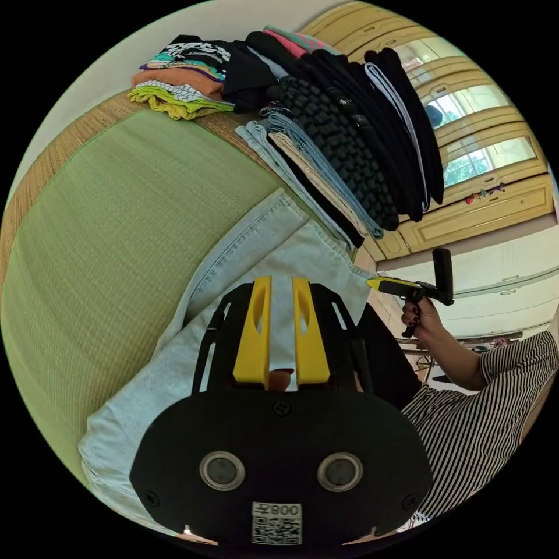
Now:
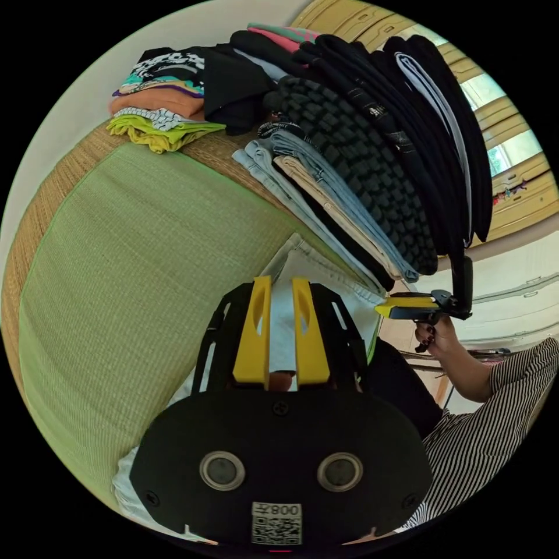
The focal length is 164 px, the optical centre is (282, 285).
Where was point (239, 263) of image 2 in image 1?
[233, 201]
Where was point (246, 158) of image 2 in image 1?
[245, 132]
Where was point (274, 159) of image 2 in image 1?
[268, 134]
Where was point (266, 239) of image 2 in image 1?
[256, 189]
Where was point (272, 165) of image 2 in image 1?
[266, 138]
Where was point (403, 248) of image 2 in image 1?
[367, 204]
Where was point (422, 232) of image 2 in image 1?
[382, 190]
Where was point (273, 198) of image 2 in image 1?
[264, 163]
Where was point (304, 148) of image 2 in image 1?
[293, 126]
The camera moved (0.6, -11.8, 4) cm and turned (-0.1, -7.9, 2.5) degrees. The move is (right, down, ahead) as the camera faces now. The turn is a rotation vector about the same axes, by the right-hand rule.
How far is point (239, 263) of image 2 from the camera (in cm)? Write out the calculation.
Same point in image 1: (233, 201)
Lens distortion: too large to triangulate
Estimated depth ≈ 24.3 cm
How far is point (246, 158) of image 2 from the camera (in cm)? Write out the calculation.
Same point in image 1: (245, 132)
Lens distortion: too large to triangulate
Estimated depth ≈ 25.5 cm
